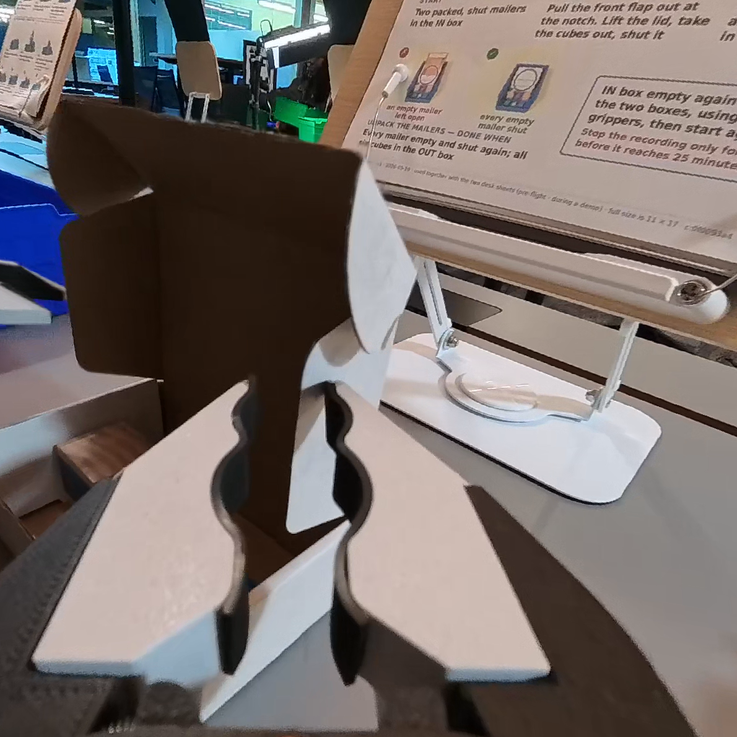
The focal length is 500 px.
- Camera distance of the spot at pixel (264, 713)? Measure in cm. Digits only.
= 17.4
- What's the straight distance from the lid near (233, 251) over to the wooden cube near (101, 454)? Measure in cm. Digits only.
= 12.8
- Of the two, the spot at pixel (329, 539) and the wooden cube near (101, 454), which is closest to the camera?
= spot at pixel (329, 539)
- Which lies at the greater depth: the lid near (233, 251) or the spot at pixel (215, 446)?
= lid near (233, 251)
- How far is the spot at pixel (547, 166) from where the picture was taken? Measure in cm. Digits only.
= 30.8
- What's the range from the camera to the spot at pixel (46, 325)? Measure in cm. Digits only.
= 42.7
